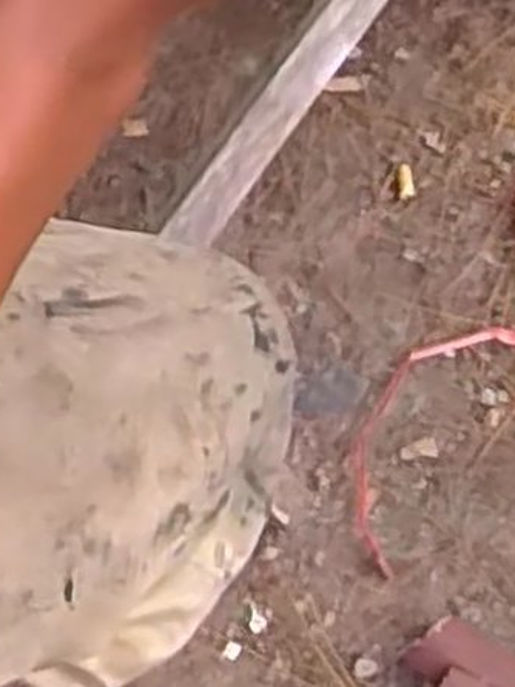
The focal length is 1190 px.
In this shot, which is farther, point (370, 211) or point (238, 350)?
point (370, 211)

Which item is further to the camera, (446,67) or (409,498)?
(446,67)

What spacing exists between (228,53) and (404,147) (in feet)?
0.470

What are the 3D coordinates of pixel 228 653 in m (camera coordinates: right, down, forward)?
(-0.017, 0.184, 0.690)

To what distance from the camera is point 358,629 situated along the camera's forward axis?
702 millimetres

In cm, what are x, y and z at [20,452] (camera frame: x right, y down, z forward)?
(-8.9, 4.1, 44.3)

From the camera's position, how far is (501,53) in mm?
884

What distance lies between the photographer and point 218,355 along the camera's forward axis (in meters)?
0.517

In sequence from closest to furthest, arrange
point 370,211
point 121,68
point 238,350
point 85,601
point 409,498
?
point 121,68 < point 85,601 < point 238,350 < point 409,498 < point 370,211

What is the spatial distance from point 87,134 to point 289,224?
495mm

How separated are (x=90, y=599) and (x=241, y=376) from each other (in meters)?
0.126

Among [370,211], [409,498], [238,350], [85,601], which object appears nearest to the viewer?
[85,601]

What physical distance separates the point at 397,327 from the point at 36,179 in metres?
0.493

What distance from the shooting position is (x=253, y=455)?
549 millimetres

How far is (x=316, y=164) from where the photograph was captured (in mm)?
836

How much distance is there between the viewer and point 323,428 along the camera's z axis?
75.5 cm

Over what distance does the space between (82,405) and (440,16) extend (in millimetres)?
545

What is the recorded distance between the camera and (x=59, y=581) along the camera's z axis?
0.438 m

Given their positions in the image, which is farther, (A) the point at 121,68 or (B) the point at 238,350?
(B) the point at 238,350

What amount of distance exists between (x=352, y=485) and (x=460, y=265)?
6.91 inches

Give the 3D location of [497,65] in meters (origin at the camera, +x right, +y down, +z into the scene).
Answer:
(0.172, -0.198, 0.881)

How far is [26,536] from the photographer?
43.1 centimetres

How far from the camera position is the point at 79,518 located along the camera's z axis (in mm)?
442
